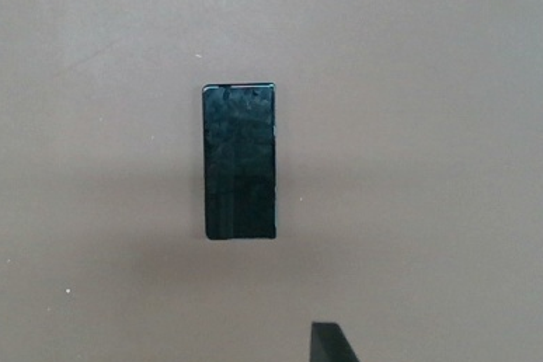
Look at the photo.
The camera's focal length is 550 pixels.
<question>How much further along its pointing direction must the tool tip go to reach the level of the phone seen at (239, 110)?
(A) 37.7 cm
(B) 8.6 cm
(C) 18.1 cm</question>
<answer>A</answer>
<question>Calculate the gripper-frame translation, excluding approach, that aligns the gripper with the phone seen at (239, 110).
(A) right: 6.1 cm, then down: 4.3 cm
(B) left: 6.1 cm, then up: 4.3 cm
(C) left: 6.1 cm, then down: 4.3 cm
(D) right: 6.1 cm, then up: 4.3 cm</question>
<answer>D</answer>
